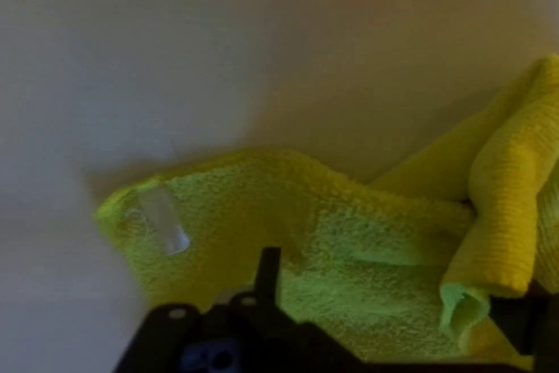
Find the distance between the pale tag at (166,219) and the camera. 23.0 cm
